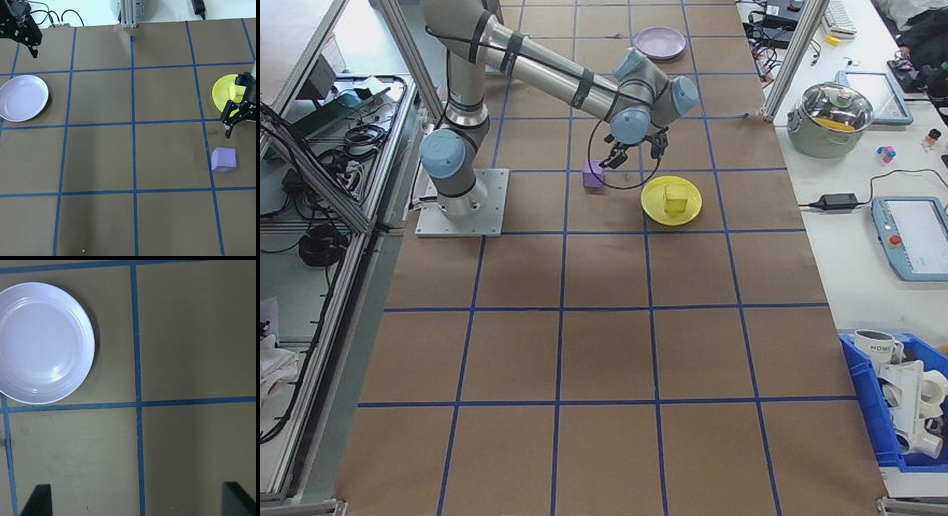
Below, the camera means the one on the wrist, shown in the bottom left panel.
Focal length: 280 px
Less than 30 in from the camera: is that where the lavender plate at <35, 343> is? Yep
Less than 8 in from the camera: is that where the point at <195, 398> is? Nope
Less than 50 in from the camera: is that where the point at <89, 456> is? Yep
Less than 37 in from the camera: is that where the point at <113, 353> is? Yep
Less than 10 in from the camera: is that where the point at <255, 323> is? Nope
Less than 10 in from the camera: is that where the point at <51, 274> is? Nope
